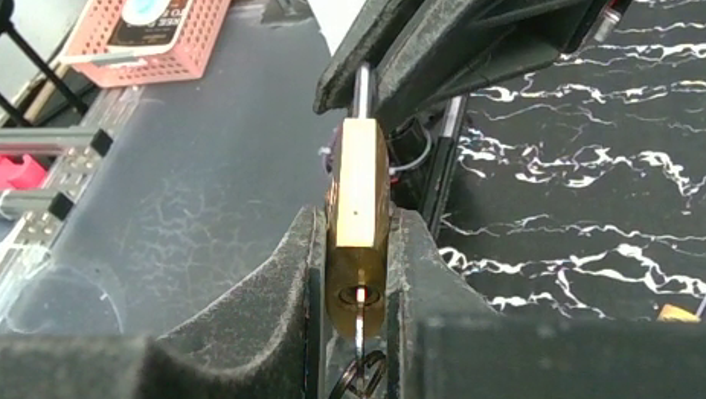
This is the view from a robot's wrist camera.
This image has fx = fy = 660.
* **pixel (x=423, y=290) distance from viewpoint:** 94 mm
* **distant one of pixel (x=505, y=12), pixel (x=139, y=358):** pixel (x=505, y=12)
* **pixel (x=653, y=163) vs pixel (x=38, y=139) farther:** pixel (x=38, y=139)
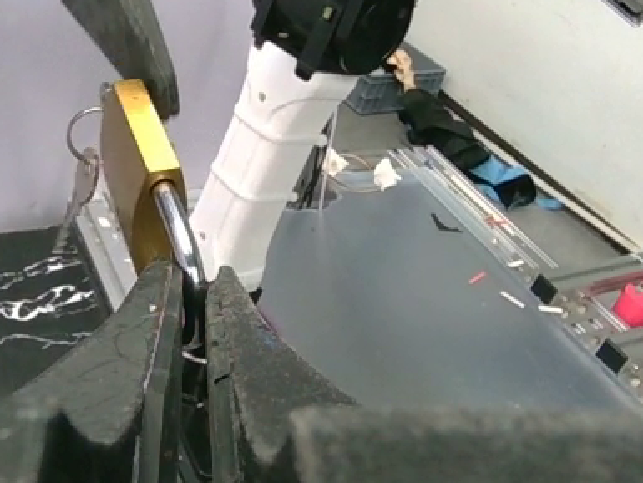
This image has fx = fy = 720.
* **pixel (x=9, y=299) distance from viewpoint:** 680 mm
* **distant one of pixel (x=201, y=308), pixel (x=69, y=383):** pixel (x=201, y=308)
* **pixel (x=546, y=258) vs pixel (x=326, y=109) farther:** pixel (x=546, y=258)
